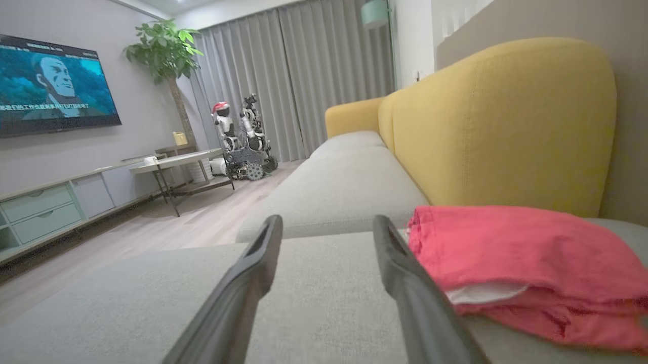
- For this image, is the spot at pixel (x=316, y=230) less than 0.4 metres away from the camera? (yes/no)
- no
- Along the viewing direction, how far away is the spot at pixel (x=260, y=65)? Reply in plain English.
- The spot at pixel (x=260, y=65) sits about 3.51 metres away.
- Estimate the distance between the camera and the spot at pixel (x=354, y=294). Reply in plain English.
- Roughly 0.30 metres from the viewpoint.
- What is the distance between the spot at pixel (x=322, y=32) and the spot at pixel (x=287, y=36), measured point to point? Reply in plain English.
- Straight line: 0.47 metres.
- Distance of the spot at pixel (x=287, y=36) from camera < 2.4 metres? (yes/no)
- no
